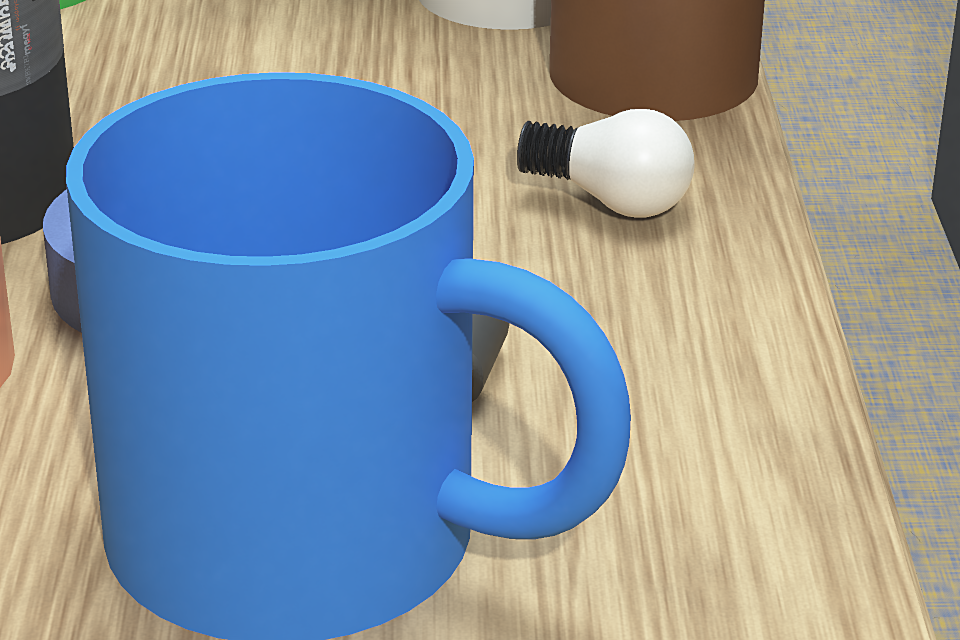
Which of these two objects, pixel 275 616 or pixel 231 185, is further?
pixel 231 185

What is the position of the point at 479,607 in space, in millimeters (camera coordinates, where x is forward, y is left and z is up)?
(435, 0, -56)

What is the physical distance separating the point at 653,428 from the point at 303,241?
89 mm

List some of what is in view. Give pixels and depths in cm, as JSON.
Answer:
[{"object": "bulb", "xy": [615, 159], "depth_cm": 55.0}]

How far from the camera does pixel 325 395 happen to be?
39.7cm

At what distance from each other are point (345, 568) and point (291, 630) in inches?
0.67

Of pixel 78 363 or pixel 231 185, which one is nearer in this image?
pixel 231 185

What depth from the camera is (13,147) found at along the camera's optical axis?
54.2 cm

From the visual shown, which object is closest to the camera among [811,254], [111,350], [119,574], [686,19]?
[111,350]

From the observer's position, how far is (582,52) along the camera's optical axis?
0.611 m

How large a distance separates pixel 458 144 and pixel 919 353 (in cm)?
133.0

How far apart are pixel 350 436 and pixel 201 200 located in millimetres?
73

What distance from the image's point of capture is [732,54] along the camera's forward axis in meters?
0.609

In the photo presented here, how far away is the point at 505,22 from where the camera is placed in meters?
0.661

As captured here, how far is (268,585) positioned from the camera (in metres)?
0.418

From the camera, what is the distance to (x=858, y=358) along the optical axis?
66.79 inches

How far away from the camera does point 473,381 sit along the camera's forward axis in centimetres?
48.7

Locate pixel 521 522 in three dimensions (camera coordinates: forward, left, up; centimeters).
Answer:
(42.0, -0.8, -3.8)
